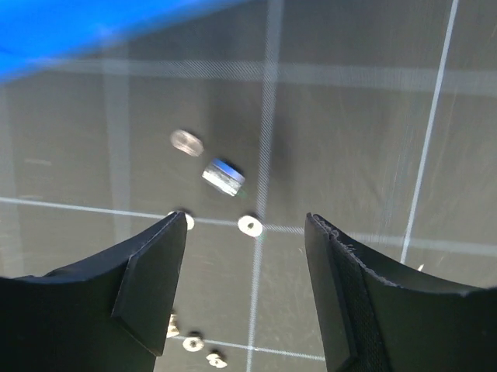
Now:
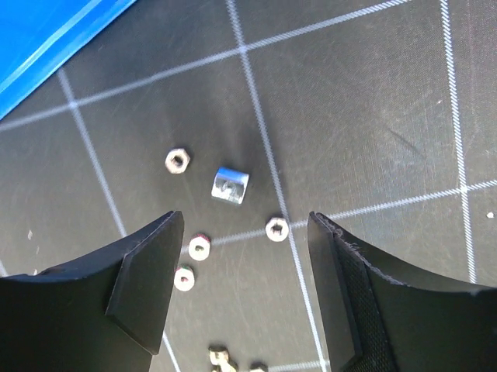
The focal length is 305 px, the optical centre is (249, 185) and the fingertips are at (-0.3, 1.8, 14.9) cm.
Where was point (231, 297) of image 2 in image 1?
[194, 270]
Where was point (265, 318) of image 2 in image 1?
[216, 295]
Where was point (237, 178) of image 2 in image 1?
[228, 172]
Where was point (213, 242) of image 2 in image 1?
[194, 219]
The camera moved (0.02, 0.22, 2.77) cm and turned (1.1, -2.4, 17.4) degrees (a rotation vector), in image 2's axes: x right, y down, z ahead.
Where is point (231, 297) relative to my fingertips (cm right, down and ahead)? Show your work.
Same point in image 1: (194, 270)
Lens distortion: small
Corrected for the turn = (194, 270) rotated by (-1.1, 2.4, -17.4) degrees = (235, 287)
Disparity in y = 287 - 297 = -10 px
Pixels from centre = 287 - 185 = 102 px
Depth = (focal length × move down - pixels from centre × move ahead) / disparity = (305 × 0.22 - 102 × 2.77) / (-10) = (67.1 - 282.54) / (-10) = -215.44 / (-10) = 21.5 cm
Right of the camera = (x - centre x) × depth / focal length = (231 - 249) × 21.5 / 305 = -1.3 cm
Down from the camera = (y - centre y) × depth / focal length = (297 - 185) × 21.5 / 305 = 7.9 cm
From the fingertips = (right, down, depth) - fingertips = (-1.3, 7.9, 21.5) - (-0.3, 1.8, 14.9) = (-1.0, 6.1, 6.6) cm
Between the fingers? no
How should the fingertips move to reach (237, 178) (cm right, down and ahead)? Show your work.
Same point in image 1: (228, 172)
Lens distortion: small
Corrected for the turn = (228, 172) rotated by (-1.1, 2.4, -17.4) degrees = (239, 183)
Disparity in y = 183 - 178 = 5 px, too small to triangulate
Depth by eye ≈ 18.4 cm
Right of the camera = (x - centre x) × depth / focal length = (237 - 249) × 18.4 / 305 = -0.7 cm
Down from the camera = (y - centre y) × depth / focal length = (178 - 185) × 18.4 / 305 = -0.4 cm
From the fingertips = (right, down, depth) - fingertips = (-0.7, -0.4, 18.4) - (-0.3, 1.8, 14.9) = (-0.4, -2.2, 3.5) cm
Between the fingers? no
